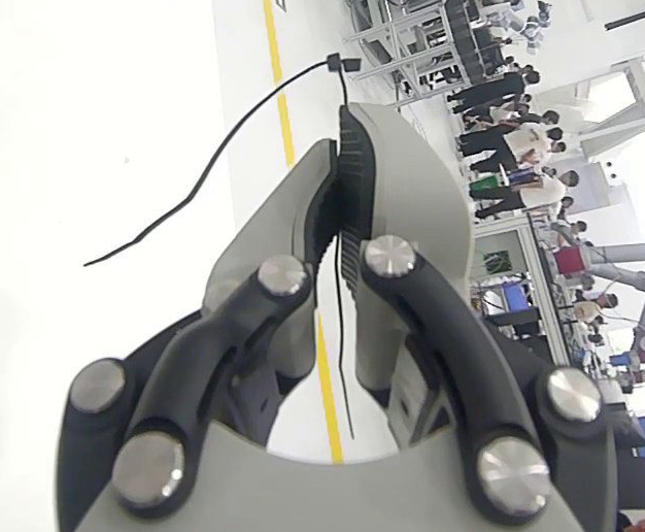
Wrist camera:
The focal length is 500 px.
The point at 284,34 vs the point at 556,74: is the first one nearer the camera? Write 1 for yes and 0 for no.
1
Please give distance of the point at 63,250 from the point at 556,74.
approximately 6231 mm
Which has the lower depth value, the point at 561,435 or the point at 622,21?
the point at 561,435
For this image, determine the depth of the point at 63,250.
approximately 432 mm
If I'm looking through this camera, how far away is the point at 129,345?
approximately 487 mm
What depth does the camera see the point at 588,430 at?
approximately 74 mm
